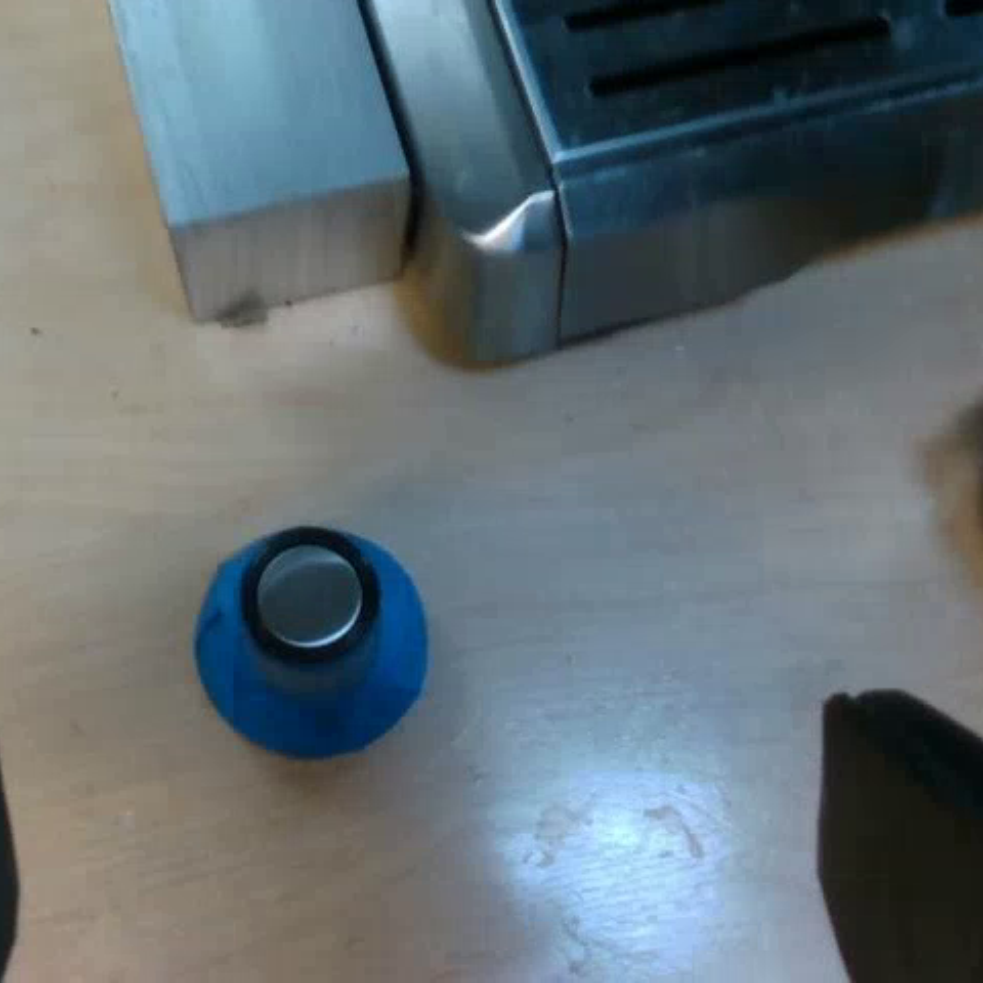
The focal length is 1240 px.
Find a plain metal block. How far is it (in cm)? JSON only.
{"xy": [273, 164], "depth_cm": 25.2}
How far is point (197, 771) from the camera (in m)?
0.273
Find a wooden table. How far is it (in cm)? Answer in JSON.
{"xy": [17, 472], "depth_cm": 28.7}
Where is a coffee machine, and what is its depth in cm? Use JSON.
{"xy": [693, 185], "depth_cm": 25.3}
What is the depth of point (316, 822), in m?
0.272
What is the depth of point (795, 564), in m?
0.291
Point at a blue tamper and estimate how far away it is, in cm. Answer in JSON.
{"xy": [310, 646], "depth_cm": 21.1}
